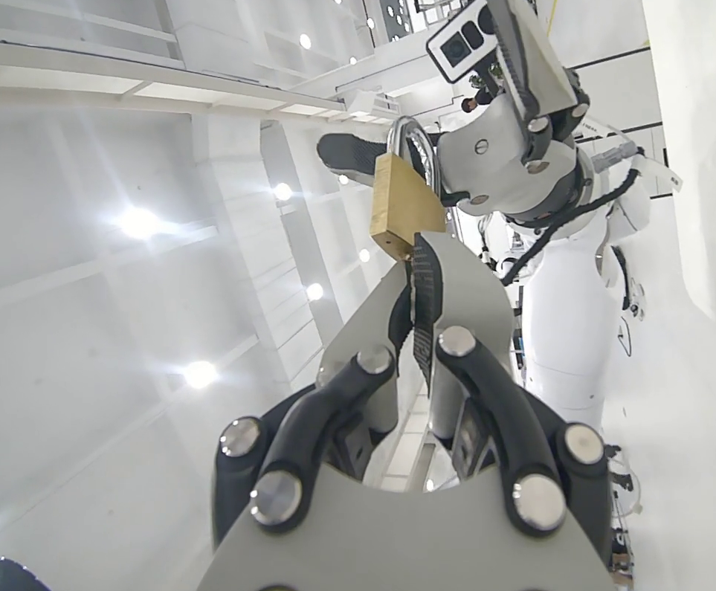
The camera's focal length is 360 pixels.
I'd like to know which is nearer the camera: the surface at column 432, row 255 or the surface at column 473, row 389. surface at column 473, row 389
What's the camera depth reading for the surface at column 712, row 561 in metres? 1.80
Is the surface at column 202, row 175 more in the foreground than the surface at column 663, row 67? No
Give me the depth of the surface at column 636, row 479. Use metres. 3.40
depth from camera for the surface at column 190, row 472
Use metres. 3.87
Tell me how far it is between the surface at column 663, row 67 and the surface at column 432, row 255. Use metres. 0.50
